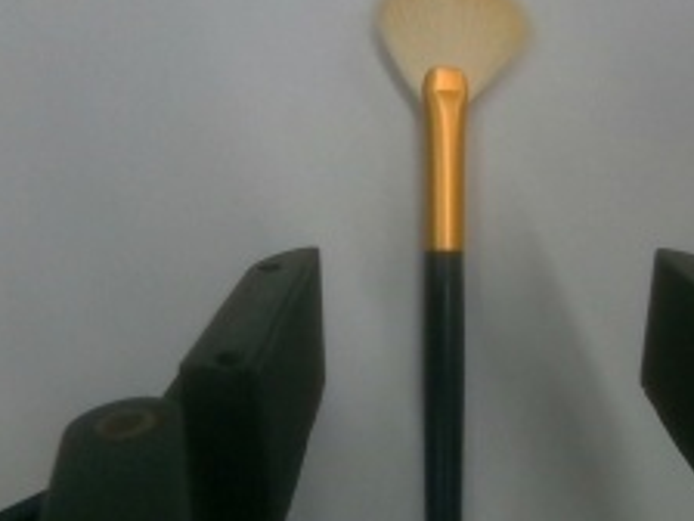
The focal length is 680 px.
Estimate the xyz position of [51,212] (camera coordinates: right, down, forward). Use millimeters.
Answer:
(-58, -10, 140)

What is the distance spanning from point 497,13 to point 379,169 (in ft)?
0.128

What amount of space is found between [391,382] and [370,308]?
0.051 feet

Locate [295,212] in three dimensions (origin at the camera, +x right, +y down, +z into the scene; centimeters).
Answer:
(-1.0, -1.0, 13.7)

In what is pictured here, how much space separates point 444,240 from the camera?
0.419 ft

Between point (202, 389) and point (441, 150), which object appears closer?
point (202, 389)

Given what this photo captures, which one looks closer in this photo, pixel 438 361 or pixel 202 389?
pixel 202 389

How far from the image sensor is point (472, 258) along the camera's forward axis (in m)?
0.134

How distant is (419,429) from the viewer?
0.439 ft

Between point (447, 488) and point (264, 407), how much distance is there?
0.228 ft

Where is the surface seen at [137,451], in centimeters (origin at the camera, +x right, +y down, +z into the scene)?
(-1.9, 1.7, 6.4)

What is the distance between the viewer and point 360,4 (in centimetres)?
13.8

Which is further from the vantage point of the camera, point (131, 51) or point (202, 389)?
point (131, 51)

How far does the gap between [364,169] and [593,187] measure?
47 millimetres

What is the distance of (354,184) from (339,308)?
25mm

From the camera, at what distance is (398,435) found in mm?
134

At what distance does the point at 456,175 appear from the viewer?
129 millimetres

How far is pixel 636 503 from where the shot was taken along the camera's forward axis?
0.131 meters

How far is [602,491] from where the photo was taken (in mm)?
131

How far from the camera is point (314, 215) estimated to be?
13.7 cm

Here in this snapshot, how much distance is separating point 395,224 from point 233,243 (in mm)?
32
